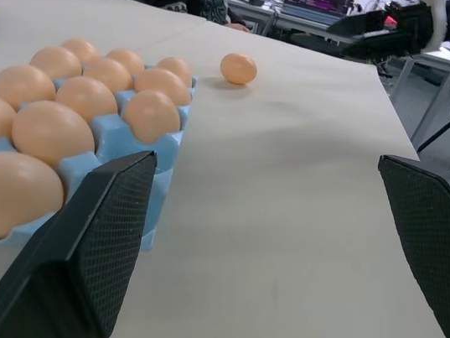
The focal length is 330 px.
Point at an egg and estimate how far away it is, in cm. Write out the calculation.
Pixel: (19, 189)
Edges: (20, 153), (20, 224)
Apparent size = 224 − 153 = 71 px
Real size ≈ 3.6 cm
Depth = focal length × real size / apparent size = 330 × 3.6 / 71 = 16.7 cm
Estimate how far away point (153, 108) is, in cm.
23.6
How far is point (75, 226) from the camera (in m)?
0.061
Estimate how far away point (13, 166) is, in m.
0.167
